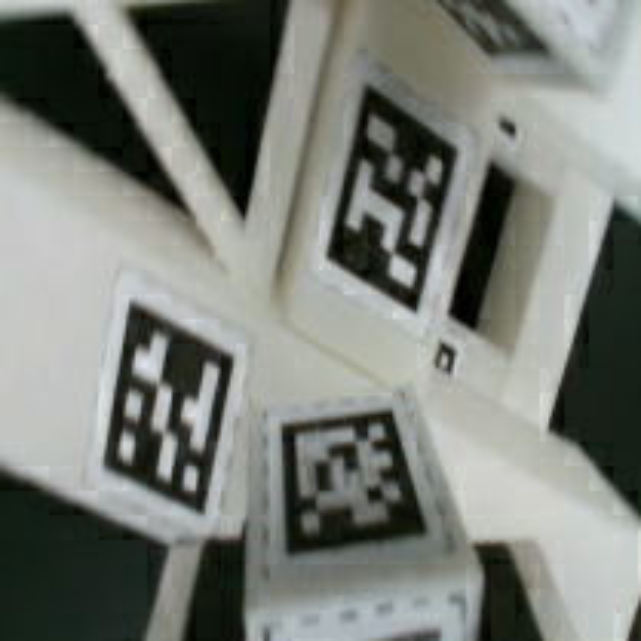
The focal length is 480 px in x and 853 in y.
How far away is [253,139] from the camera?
0.599ft

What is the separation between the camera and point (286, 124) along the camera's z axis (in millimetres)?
96

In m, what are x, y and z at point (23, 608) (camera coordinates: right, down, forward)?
(-0.122, 0.066, 0.200)

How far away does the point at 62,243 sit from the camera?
0.284ft

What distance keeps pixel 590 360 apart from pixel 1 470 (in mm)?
245

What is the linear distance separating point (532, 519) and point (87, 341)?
93mm

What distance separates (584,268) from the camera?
17.8 cm

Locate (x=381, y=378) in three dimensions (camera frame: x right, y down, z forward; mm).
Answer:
(12, 7, 98)

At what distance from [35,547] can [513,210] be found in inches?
8.16

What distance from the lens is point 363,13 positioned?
0.09 meters

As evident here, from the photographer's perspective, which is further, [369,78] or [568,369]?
[568,369]

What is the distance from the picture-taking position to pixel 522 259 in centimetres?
18.6

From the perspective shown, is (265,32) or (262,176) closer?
(262,176)

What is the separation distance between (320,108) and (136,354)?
0.04 metres

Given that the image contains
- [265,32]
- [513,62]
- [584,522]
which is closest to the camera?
[513,62]

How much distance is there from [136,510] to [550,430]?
183 mm

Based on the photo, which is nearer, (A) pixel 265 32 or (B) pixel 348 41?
(B) pixel 348 41

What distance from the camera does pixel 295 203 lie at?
0.319ft

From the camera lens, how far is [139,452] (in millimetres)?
94

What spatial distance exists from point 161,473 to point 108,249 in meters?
0.03

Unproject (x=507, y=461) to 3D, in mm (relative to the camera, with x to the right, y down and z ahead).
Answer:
(40, 17, 104)

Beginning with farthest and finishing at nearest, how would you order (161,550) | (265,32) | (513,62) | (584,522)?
(161,550) → (265,32) → (584,522) → (513,62)

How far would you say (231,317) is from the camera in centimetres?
9.3
